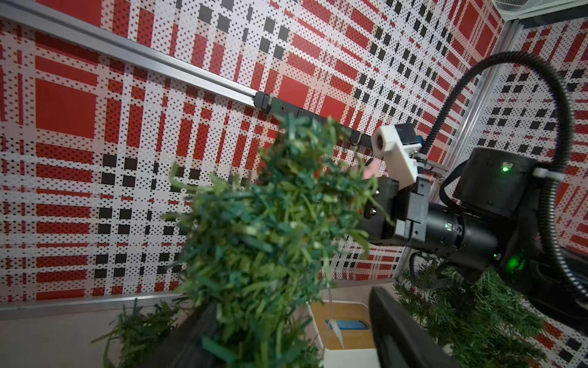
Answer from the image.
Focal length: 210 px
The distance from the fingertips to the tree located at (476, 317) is 44.3cm.
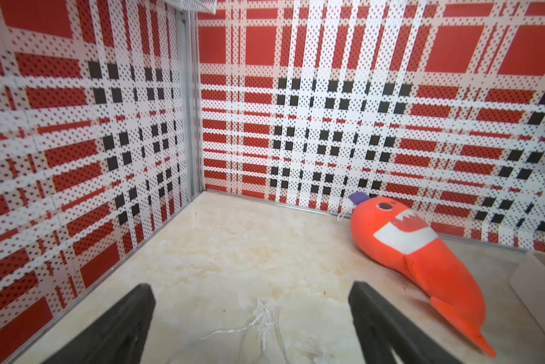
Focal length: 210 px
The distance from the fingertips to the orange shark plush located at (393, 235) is 31.2cm.
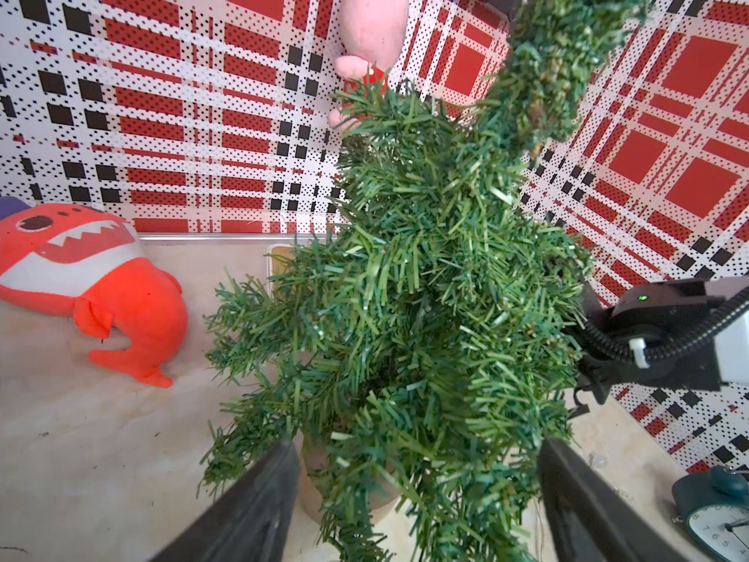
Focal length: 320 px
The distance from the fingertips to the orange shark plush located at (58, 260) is 39.2cm.
